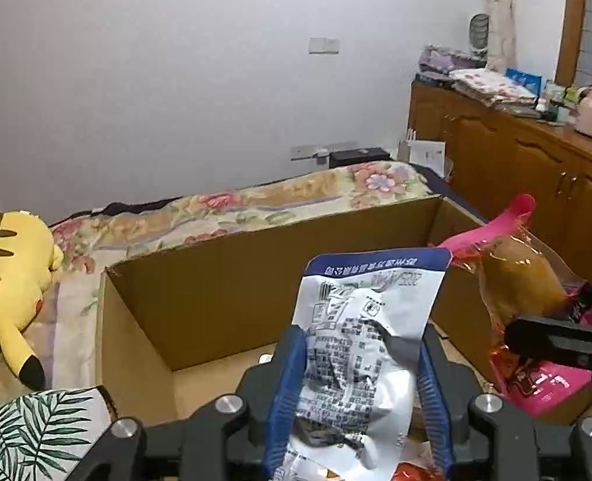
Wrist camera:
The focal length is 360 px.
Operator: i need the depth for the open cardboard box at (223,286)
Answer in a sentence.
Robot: The distance from the camera to the open cardboard box at (223,286) is 28.6 centimetres.
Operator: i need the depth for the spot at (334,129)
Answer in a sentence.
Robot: The distance from the camera to the spot at (334,129) is 203.5 centimetres.
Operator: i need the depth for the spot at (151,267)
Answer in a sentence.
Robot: The distance from the camera to the spot at (151,267) is 25.5 centimetres.
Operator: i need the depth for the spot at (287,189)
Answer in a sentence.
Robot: The distance from the camera to the spot at (287,189) is 118.3 centimetres.
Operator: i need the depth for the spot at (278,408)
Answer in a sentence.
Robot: The distance from the camera to the spot at (278,408) is 8.3 centimetres.
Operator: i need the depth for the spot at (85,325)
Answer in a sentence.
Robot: The distance from the camera to the spot at (85,325) is 69.2 centimetres.
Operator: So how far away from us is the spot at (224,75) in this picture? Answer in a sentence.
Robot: In this image, the depth of the spot at (224,75) is roughly 166.5 centimetres.
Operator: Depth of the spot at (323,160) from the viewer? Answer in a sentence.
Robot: The spot at (323,160) has a depth from the camera of 210.5 centimetres.
